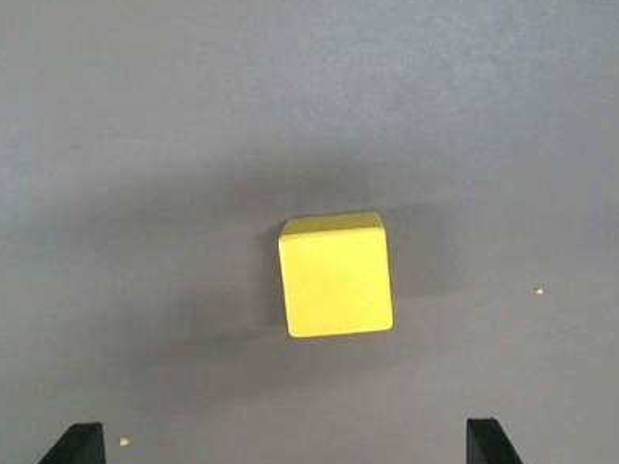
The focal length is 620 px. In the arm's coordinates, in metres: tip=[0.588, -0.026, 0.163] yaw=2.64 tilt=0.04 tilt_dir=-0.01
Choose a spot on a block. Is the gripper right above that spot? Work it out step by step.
Block: at (334, 276)
Where the gripper would land: (310, 302)
Gap right in the picture ~ 0.011 m
Gap up in the picture ~ 0.013 m
Picture right, in the arm's axes = (cos(yaw), sin(yaw)) = (cos(2.64), sin(2.64)) = (-0.877, 0.481)
Picture up, in the arm's axes = (-sin(yaw), cos(yaw)) = (-0.481, -0.877)
Move = gap right * picture right + gap up * picture up = 0.011 * (-0.877, 0.481) + 0.013 * (-0.481, -0.877) = (-0.016, -0.006) m
Target = tip + move = (0.588, -0.026) + (-0.016, -0.006) = (0.572, -0.032) m
Length of the move = sqrt((-0.016)**2 + (-0.006)**2) = 0.017 m
Lined up (within 0.02 m)? 0.017 < 0.02, so yes
